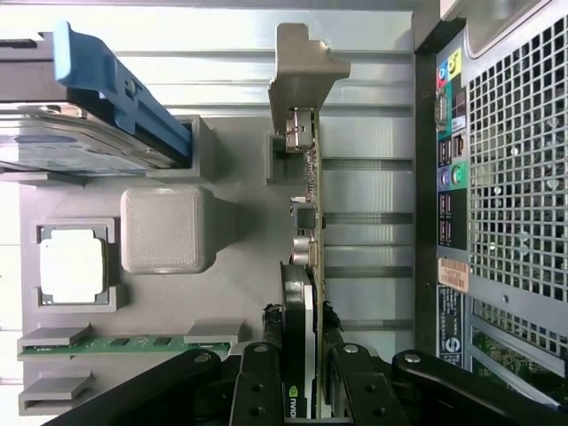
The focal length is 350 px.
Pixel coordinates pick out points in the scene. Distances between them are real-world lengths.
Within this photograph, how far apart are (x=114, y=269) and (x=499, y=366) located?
0.252 metres

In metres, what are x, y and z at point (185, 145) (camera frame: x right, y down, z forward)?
(-0.056, -0.041, 0.199)

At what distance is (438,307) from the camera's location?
0.240 metres

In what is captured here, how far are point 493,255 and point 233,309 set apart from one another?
168 millimetres

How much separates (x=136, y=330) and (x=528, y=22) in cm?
28.8

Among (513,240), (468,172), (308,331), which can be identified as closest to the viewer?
(308,331)

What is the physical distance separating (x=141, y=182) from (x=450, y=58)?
222mm

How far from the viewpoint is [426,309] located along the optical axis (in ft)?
0.793

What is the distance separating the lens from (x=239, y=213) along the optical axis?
0.250m

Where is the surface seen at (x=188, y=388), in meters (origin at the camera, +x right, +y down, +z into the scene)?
(-0.025, 0.045, 0.091)

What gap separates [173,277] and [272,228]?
79mm

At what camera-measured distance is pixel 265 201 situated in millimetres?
251

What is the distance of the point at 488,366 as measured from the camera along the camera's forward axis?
212mm

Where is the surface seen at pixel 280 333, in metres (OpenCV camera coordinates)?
(-0.001, 0.043, 0.128)

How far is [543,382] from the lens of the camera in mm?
158

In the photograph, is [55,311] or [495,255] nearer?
[495,255]

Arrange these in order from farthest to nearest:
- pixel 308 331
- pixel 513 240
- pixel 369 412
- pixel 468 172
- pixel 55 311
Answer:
pixel 55 311 → pixel 468 172 → pixel 513 240 → pixel 308 331 → pixel 369 412

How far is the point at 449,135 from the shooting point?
0.726 feet

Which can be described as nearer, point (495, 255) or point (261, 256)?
point (495, 255)

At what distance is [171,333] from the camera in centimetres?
25.1

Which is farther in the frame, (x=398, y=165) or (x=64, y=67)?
(x=398, y=165)

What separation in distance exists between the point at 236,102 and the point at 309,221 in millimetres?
148

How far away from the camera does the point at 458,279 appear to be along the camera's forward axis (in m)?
0.211
